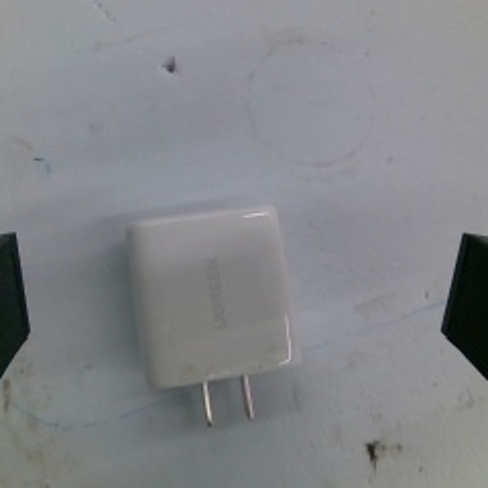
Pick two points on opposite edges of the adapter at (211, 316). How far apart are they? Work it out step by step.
Physical size ≈ 4.3 cm
Edges: (138, 328), (287, 305)
Size in the image = sqrt((287 - 138)^2 + (328 - 305)^2) = 151 px
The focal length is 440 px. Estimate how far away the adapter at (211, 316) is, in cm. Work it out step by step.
Depth = focal length * physical size / size in the image = 440 * 4.3 / 151 = 12.5 cm
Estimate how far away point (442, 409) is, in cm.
15.7
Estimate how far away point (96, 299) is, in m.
0.151
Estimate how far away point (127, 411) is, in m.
0.147
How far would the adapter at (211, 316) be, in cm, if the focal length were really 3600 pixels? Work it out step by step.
Depth = focal length * physical size / size in the image = 3600 * 4.3 / 151 = 102.5 cm
